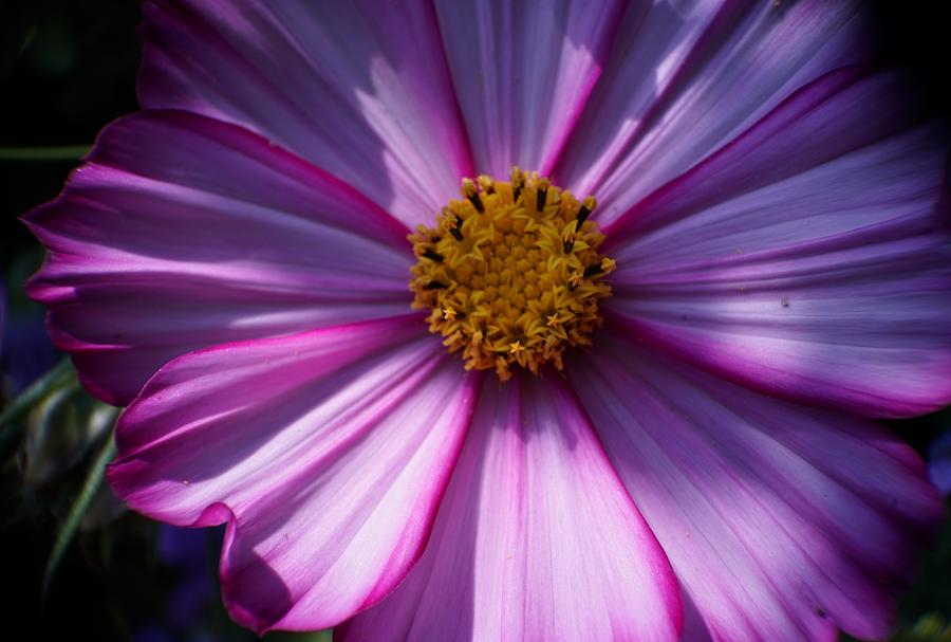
> Is the flower disc florets small enough across to fit a 1.5 in opening?
[a] Yes [b] No
[a]
> Depth to the green leaf near 78,508, please.
[a] 10.5 in [b] 4.4 in [c] 6.8 in [d] 16.2 in
[b]
> Say the depth of the flower disc florets.
[a] 4.4 in [b] 1.5 in [c] 0.9 in [d] 2.5 in
[a]
